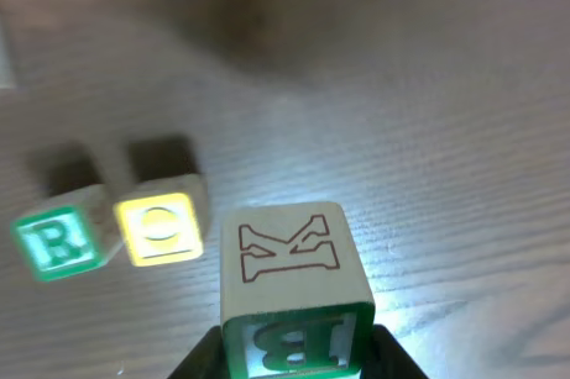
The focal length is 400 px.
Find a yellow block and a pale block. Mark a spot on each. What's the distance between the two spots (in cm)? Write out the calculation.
Yellow block: at (158, 224), depth ≈ 16.6 cm
Pale block: at (296, 294), depth ≈ 8.0 cm
Difference in the image plane ≈ 5.6 cm
Depth difference = 16.6 - 8.0 = 8.6 cm
Distance = √(difference in the image plane² + depth difference²) = √(5.6² + 8.6²) = 10.3 cm
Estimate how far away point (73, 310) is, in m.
0.213
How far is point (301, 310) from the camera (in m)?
0.078
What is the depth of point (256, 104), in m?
0.180
